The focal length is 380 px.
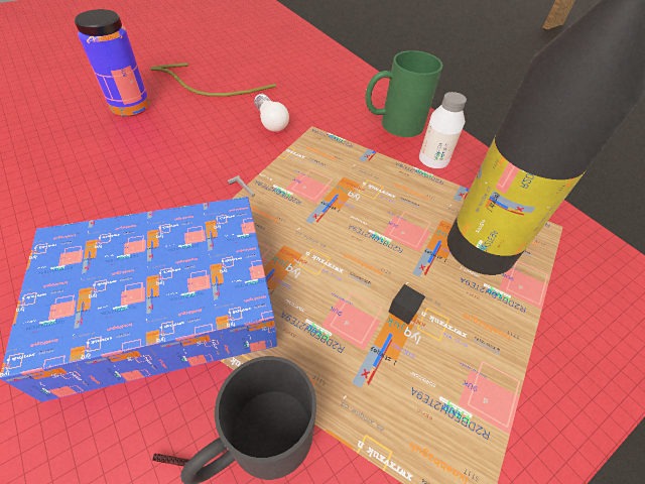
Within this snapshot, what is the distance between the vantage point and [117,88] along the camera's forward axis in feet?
1.924

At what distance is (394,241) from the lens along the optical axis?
1.605 feet

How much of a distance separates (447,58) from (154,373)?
2.645 meters

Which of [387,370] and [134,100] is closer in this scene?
[387,370]

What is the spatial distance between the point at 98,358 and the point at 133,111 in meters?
0.455

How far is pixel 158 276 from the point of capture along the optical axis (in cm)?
36.2

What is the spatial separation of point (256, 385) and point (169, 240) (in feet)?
0.565

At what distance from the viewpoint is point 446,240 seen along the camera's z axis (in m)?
0.495

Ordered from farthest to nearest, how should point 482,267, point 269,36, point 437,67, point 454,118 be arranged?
1. point 269,36
2. point 437,67
3. point 454,118
4. point 482,267

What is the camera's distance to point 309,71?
75.8cm

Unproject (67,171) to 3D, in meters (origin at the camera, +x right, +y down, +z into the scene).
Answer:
(-0.366, -0.100, 0.541)

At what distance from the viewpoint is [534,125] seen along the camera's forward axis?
320 mm

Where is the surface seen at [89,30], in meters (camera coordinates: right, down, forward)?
(-0.323, -0.293, 0.523)

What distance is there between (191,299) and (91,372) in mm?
103

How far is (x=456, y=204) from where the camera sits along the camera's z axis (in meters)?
0.538

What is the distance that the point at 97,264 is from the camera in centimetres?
36.8

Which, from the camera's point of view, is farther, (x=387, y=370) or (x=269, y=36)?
(x=269, y=36)
